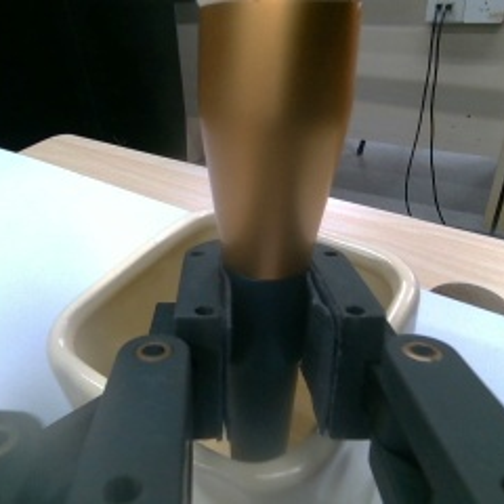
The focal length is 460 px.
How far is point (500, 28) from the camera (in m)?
1.06
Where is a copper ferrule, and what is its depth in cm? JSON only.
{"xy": [278, 45], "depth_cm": 6.4}
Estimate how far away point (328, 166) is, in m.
0.08
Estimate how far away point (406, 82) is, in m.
1.25
